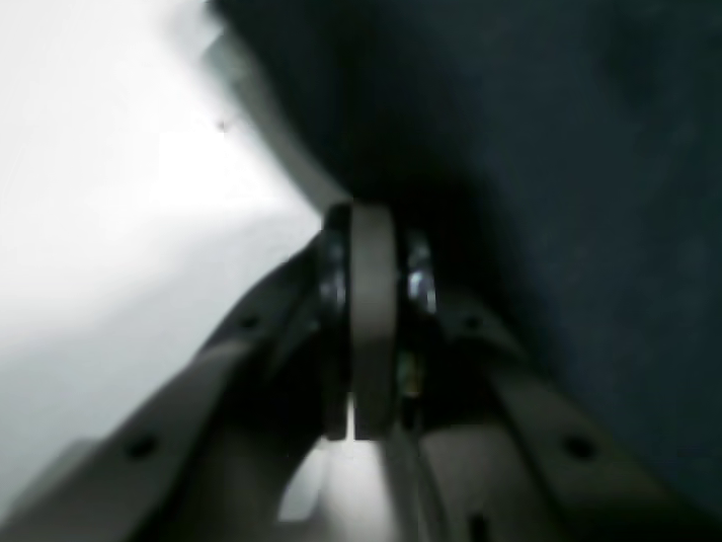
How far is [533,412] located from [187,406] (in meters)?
0.043

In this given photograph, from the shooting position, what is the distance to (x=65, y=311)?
11.7 centimetres

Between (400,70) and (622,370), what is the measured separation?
0.091 metres

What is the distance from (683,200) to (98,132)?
0.473ft

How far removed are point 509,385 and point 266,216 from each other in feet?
0.229

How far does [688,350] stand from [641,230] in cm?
3.3

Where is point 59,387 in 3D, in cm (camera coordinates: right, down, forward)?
(-6.3, 2.4, 11.7)

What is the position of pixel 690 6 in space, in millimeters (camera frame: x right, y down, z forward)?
(91, -73, 146)

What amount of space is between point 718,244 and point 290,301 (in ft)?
0.390

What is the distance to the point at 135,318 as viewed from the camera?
11.9 centimetres

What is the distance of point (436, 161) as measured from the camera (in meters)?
0.120

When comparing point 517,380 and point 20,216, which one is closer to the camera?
point 517,380

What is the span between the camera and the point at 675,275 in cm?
14.1

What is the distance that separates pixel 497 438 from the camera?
0.072m

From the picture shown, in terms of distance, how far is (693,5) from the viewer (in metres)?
0.147

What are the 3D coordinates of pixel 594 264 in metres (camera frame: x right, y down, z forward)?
(0.058, -0.002, 0.135)

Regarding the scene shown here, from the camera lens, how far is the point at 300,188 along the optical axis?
12.5 cm

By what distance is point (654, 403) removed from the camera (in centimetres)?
14.0

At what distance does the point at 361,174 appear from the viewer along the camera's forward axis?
123 mm

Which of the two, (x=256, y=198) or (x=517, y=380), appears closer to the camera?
(x=517, y=380)

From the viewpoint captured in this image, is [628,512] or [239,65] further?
[239,65]
